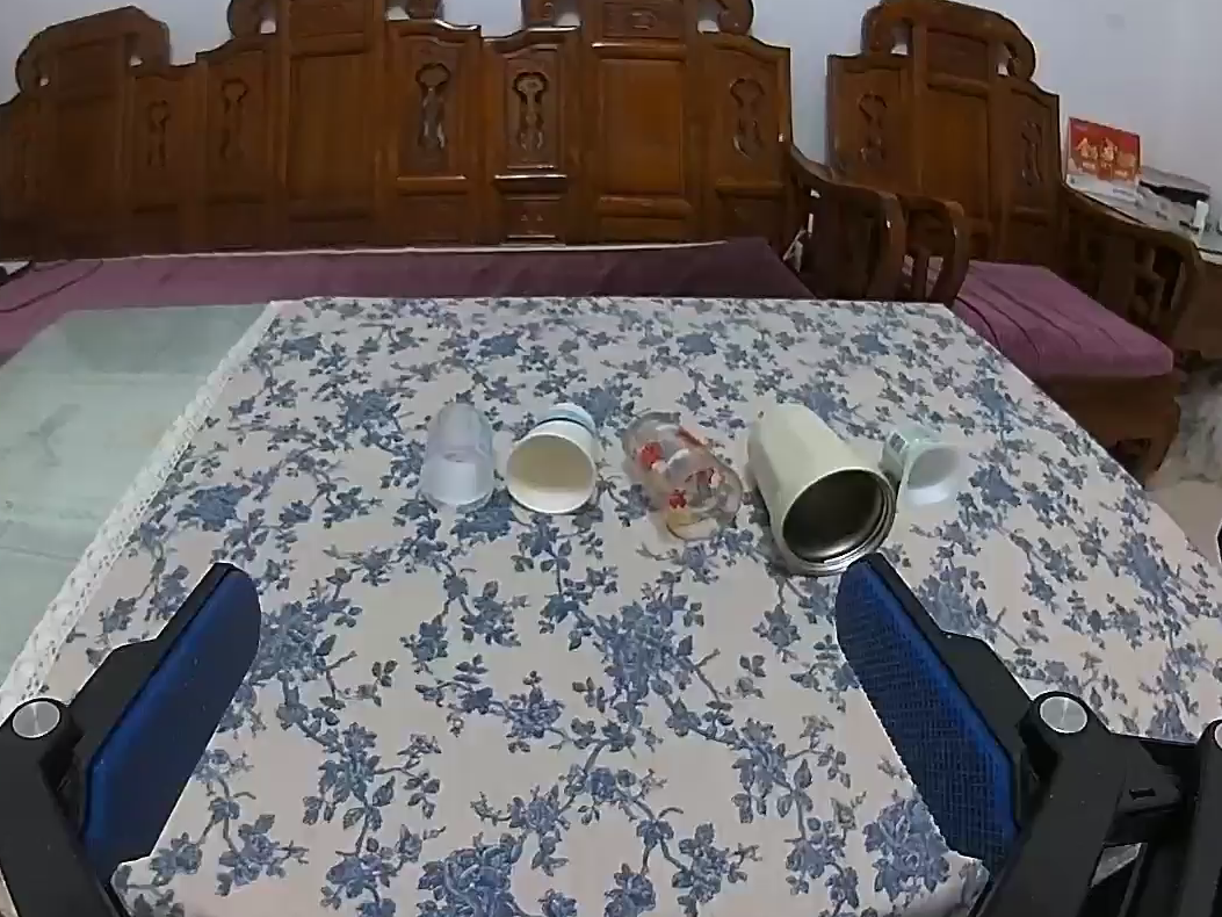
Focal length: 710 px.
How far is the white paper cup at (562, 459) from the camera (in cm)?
53.8
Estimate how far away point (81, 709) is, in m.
0.069
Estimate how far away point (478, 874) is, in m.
0.286
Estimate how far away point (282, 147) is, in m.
1.528
